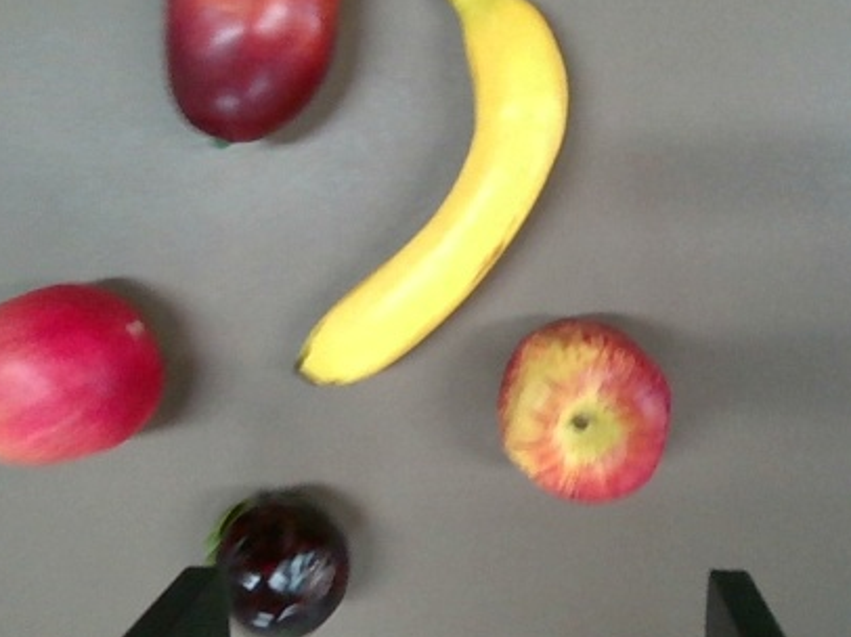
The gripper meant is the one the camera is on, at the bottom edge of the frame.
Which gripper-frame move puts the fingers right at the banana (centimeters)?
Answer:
left by 3.0 centimetres, up by 5.6 centimetres, forward by 17.2 centimetres
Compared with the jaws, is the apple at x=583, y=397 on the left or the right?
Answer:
right
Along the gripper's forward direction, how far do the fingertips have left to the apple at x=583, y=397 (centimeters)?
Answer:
about 15.0 centimetres
